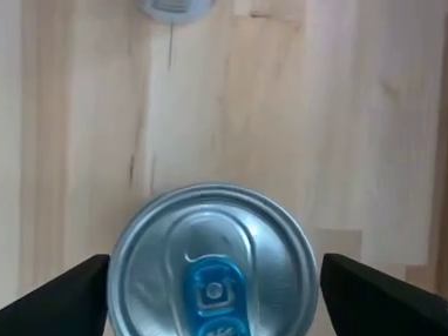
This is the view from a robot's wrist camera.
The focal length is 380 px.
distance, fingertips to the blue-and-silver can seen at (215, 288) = 0.5 inches
